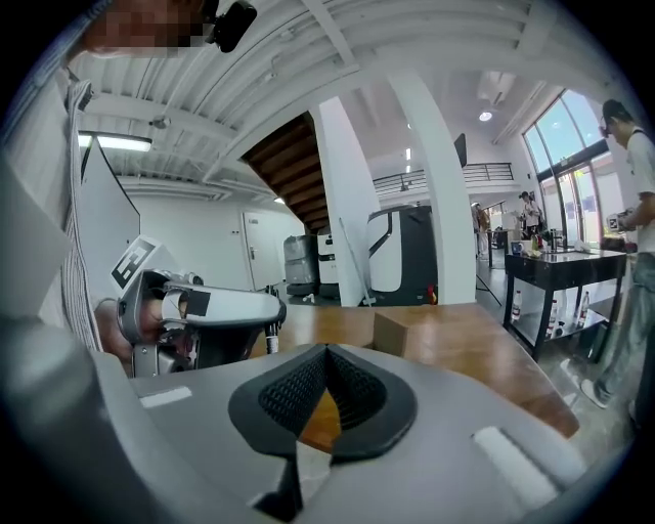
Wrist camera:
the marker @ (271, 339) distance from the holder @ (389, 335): 0.20 metres.
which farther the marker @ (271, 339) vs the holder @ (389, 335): The holder.
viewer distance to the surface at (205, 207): 2.47 metres.
